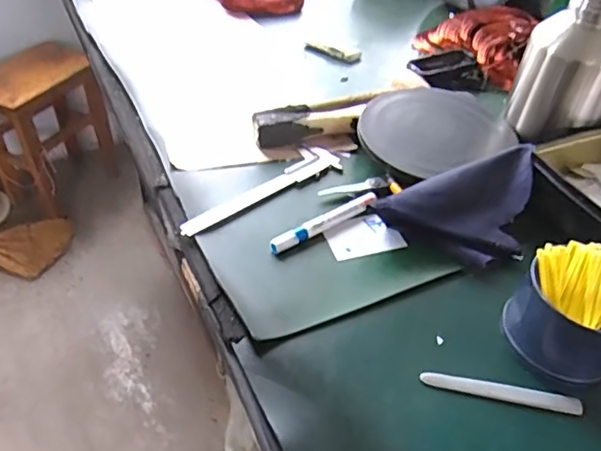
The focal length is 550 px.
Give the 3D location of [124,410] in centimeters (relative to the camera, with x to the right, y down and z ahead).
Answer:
(-40.7, 42.7, 123.9)

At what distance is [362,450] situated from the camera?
1.393ft

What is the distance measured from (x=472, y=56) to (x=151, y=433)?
1009 mm

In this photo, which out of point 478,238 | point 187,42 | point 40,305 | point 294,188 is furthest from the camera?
point 40,305

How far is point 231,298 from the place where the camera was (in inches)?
20.86

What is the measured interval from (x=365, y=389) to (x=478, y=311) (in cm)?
15.7

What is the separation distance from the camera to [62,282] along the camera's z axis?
150.7cm

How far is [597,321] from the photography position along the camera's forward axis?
0.493 m

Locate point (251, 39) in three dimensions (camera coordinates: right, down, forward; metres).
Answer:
(-0.091, -0.341, 1.003)

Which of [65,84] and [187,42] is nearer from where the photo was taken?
[187,42]

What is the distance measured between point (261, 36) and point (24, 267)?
997 mm

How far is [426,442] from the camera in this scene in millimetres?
437

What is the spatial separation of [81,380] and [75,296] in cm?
27.9

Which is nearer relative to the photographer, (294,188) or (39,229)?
(294,188)

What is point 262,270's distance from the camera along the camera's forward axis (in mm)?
567

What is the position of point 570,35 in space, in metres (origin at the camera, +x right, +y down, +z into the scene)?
(0.323, -0.227, 0.678)

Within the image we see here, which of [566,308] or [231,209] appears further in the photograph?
[231,209]

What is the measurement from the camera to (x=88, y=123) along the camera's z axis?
1698 millimetres

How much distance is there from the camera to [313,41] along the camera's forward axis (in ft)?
3.344

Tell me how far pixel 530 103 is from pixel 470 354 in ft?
1.232

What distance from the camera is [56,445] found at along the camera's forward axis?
1.152m

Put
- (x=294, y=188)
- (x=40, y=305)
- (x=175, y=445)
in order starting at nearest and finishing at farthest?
(x=294, y=188) → (x=175, y=445) → (x=40, y=305)

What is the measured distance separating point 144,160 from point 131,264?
92.8cm
